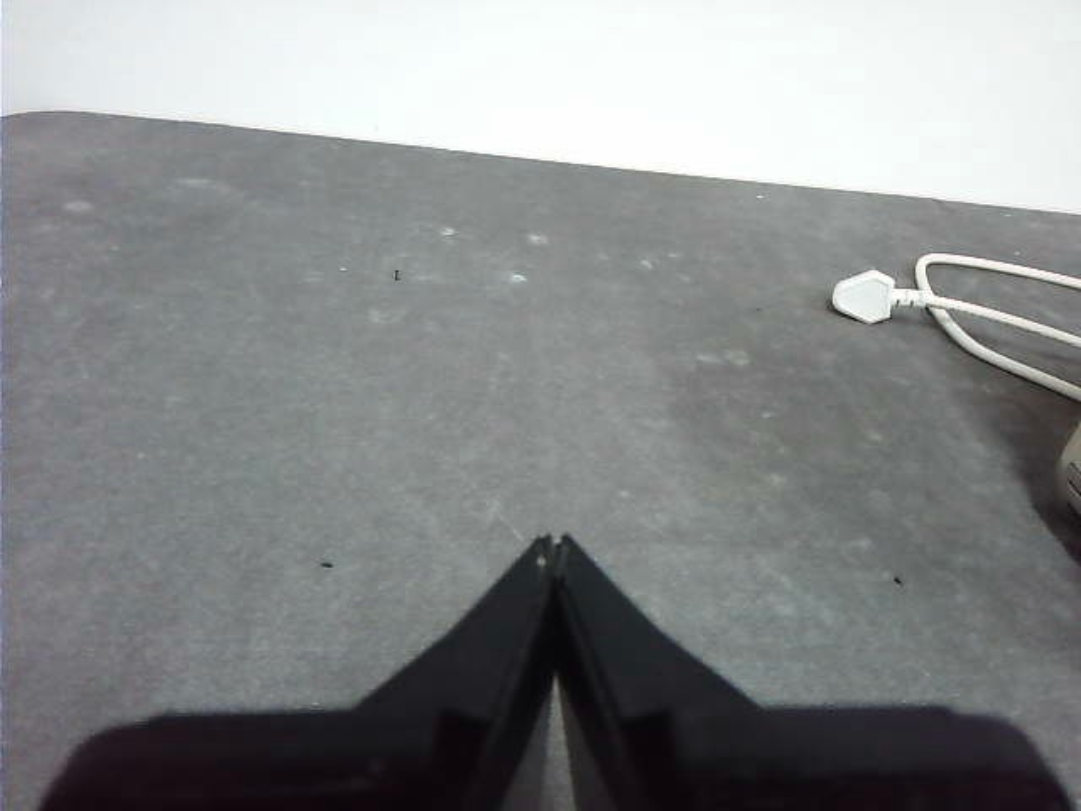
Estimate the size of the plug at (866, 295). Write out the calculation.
True size ≈ 3.7 cm
Endpoints: (837, 285), (893, 304)
Size in pixels = sqrt((893 - 837)^2 + (304 - 285)^2) = 59 px
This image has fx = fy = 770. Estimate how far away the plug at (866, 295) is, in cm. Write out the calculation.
Depth = focal length * true size / size in pixels = 770 * 3.7 / 59 = 48.3 cm
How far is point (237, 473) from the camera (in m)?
0.309
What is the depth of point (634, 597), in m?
0.282
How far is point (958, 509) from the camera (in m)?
0.352
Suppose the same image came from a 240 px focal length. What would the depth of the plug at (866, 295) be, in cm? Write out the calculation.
Depth = focal length * true size / size in pixels = 240 * 3.7 / 59 = 15.1 cm
